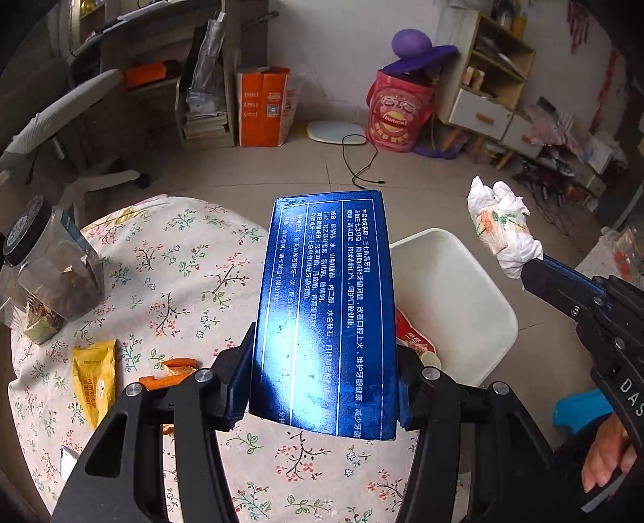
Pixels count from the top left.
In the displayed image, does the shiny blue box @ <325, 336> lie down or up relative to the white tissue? down
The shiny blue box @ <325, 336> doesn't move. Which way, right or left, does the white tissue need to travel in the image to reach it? left
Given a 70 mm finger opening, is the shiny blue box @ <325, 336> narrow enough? yes
